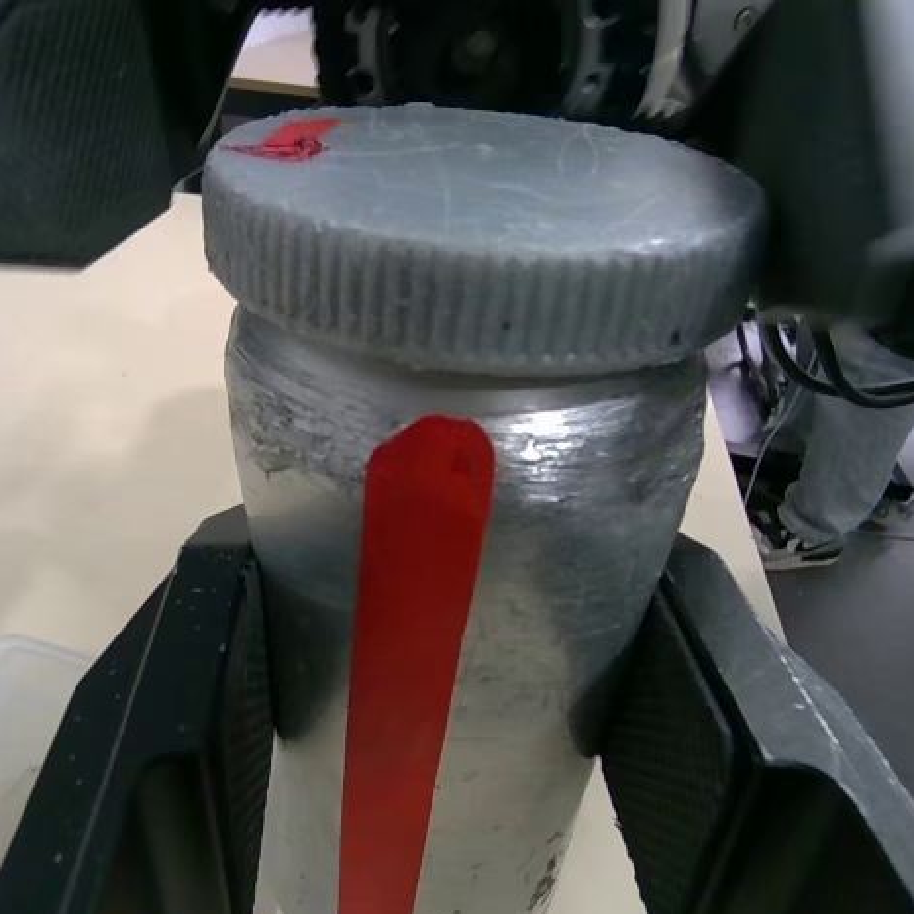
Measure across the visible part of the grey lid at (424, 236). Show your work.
Actual size ≈ 4.4 cm
Opposite edges: (205, 216), (753, 268)
Size in the image = sqrt((753 - 205)^2 + (268 - 216)^2) = 550 px
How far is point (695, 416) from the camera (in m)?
0.065
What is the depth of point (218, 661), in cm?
6.5
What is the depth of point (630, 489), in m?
0.062
